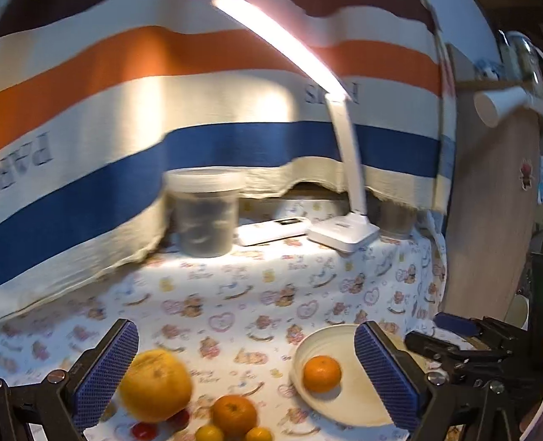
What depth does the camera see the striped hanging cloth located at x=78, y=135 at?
192 mm.
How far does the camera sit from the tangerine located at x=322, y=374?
256 mm.
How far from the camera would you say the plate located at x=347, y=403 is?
243 mm.
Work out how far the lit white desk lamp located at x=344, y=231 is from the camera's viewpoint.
384 mm.
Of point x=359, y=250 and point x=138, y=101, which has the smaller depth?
Point x=138, y=101.
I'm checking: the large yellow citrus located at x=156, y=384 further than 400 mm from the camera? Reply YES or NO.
NO.
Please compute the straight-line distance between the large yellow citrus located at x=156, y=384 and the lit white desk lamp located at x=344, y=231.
324 mm.
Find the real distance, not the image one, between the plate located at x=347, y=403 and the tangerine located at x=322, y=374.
54 mm.
